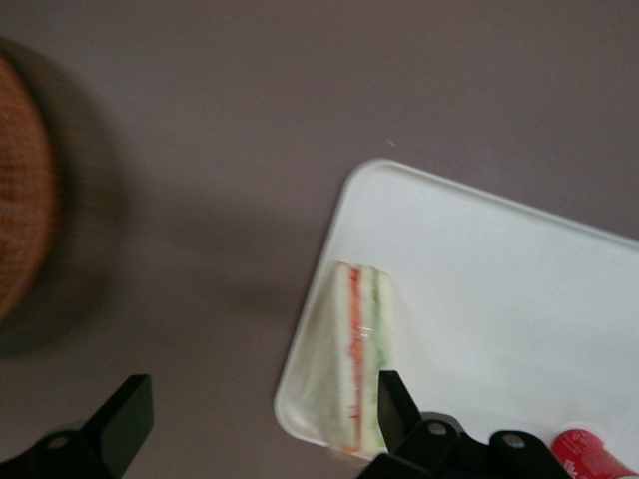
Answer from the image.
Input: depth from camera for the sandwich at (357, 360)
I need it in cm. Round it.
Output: It's 29 centimetres away.
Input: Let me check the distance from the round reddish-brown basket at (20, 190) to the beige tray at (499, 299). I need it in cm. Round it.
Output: Best guess: 40 centimetres.
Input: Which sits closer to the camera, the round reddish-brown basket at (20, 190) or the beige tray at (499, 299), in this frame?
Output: The closer one is the round reddish-brown basket.
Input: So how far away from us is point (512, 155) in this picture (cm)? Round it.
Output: About 33 centimetres.
